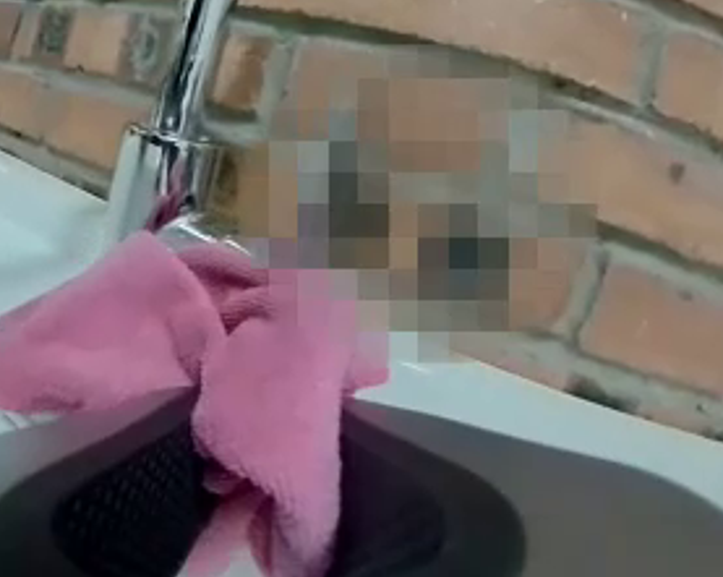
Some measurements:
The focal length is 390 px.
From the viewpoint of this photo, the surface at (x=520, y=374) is 218 millimetres away.
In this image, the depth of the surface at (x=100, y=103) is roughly 209 millimetres.
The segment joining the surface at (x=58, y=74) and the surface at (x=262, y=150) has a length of 186 millimetres.
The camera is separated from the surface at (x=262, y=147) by 204 millimetres.
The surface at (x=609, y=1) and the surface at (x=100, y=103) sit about 316 millimetres from each other.
